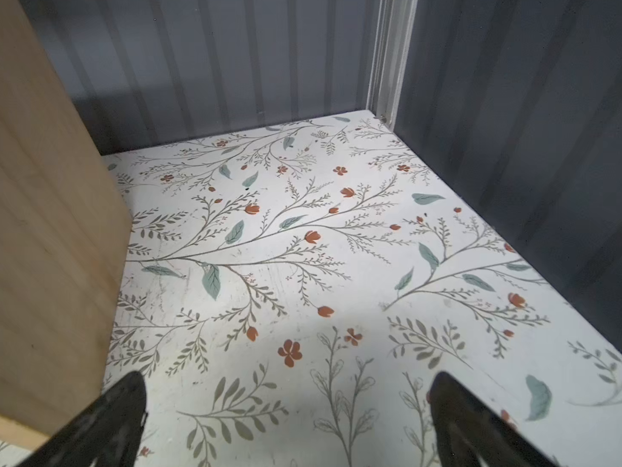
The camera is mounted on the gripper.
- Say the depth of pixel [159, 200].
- around 31.1 cm
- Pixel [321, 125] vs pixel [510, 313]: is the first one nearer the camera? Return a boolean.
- false
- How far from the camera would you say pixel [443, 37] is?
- around 35.1 cm
